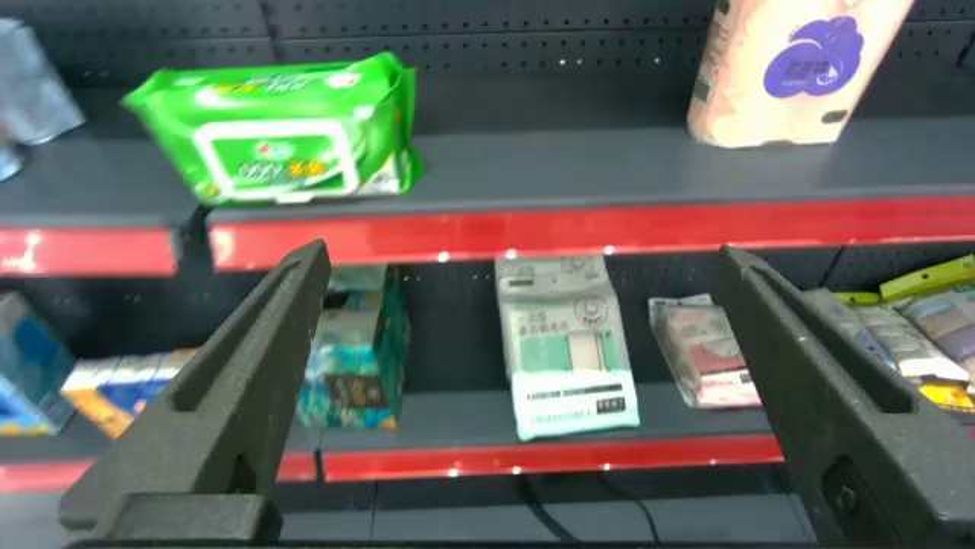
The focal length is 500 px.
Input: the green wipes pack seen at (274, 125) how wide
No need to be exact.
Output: 12 centimetres.
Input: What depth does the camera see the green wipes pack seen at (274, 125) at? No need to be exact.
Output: 40 centimetres.
